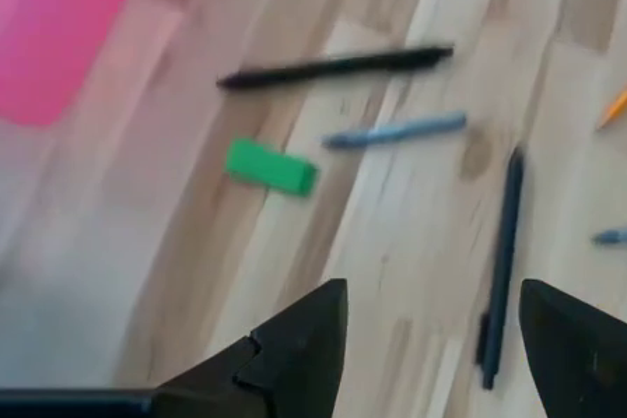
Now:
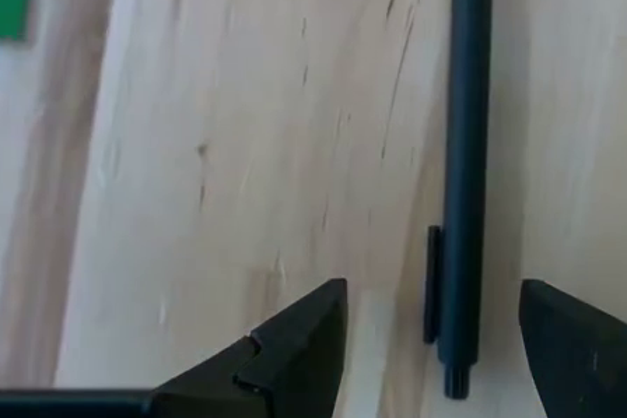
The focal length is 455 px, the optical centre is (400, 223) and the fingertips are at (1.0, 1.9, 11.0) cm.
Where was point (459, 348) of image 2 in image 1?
[492, 363]
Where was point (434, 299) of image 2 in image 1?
[482, 339]
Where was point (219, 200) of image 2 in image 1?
[388, 284]
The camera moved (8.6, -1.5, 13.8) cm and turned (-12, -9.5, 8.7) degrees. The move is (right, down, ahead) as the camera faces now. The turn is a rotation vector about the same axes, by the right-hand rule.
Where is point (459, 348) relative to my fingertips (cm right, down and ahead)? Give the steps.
Same point in image 1: (492, 363)
Lens distortion: small
With the camera's turn undone = (492, 363) rotated by (12, 9.5, -8.7) degrees = (582, 247)
Parallax in x = 582 − 459 = 123 px
Pixels from centre = 582 − 400 = 182 px
Depth = (focal length × move right − pixels from centre × move ahead) / parallax = (455 × 8.6 − 182 × 13.8) / 123 = (3913 − 2511.6) / 123 = 1401.4 / 123 = 11.4 cm
Right of the camera = (x − centre x) × depth / focal length = (459 − 400) × 11.4 / 455 = 1.5 cm
Down from the camera = (y − centre y) × depth / focal length = (348 − 223) × 11.4 / 455 = 3.1 cm
From the fingertips = (right, down, depth) − fingertips = (1.5, 3.1, 11.4) − (1.0, 1.9, 11.0) = (0.5, 1.2, 0.4) cm
Is that point where the fingertips would close? maybe
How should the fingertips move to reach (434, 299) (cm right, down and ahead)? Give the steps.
Same point in image 1: (482, 339)
Lens distortion: small
With the camera's turn undone = (482, 339) rotated by (12, 9.5, -8.7) degrees = (569, 225)
Parallax in x = 569 − 434 = 135 px
Pixels from centre = 569 − 400 = 169 px
Depth = (focal length × move right − pixels from centre × move ahead) / parallax = (455 × 8.6 − 169 × 13.8) / 135 = (3913 − 2332.2) / 135 = 1580.8 / 135 = 11.7 cm
Right of the camera = (x − centre x) × depth / focal length = (434 − 400) × 11.7 / 455 = 0.9 cm
Down from the camera = (y − centre y) × depth / focal length = (299 − 223) × 11.7 / 455 = 2.0 cm
From the fingertips = (right, down, depth) − fingertips = (0.9, 2.0, 11.7) − (1.0, 1.9, 11.0) = (-0.1, 0.1, 0.7) cm
Is that point where the fingertips would close? maybe
